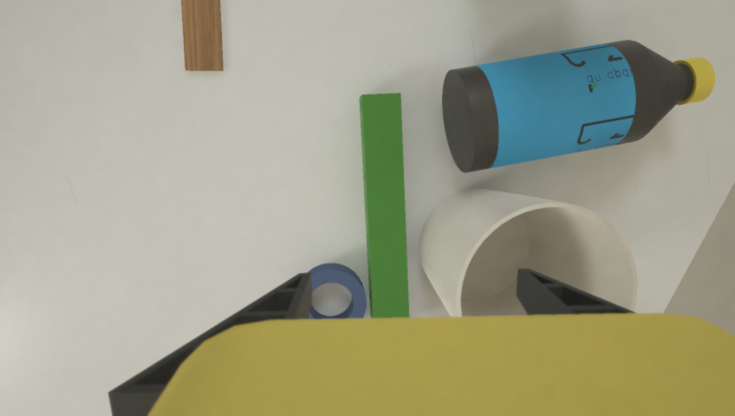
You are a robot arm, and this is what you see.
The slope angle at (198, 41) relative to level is 0°.
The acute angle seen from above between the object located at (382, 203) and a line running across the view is 87°.
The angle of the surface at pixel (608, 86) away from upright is 80°.
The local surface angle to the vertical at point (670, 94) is 56°.
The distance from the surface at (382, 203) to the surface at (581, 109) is 14 centimeters.
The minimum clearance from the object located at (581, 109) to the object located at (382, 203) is 3 centimeters.
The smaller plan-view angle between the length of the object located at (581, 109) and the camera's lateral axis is 10°.
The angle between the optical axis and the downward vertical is 10°.
